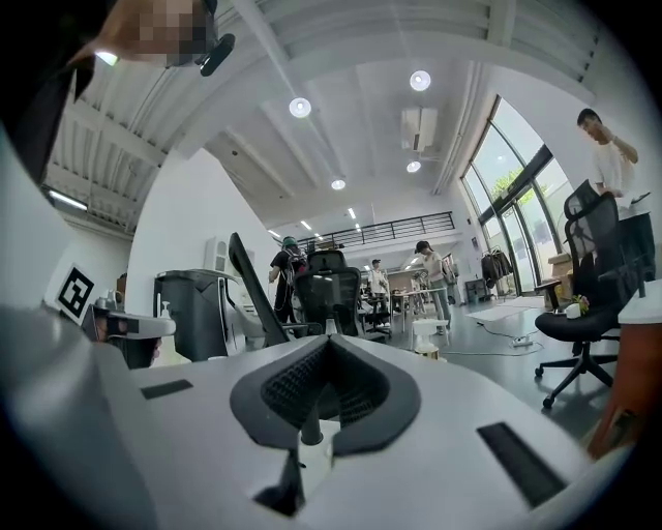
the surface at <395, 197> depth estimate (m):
5.9
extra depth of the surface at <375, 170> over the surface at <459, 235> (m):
0.8
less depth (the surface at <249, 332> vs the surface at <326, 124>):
surface at <249, 332>
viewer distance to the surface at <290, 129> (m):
4.3
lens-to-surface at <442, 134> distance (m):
3.4
